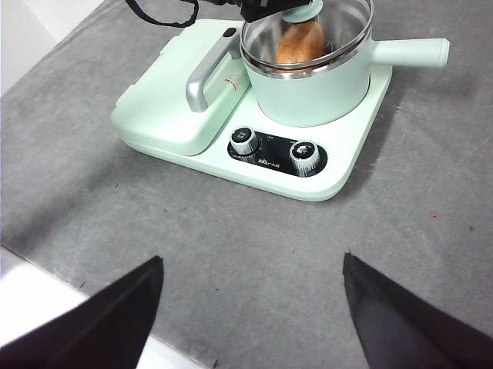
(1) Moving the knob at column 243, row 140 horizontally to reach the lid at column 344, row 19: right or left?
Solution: right
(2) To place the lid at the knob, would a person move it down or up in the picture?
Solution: down
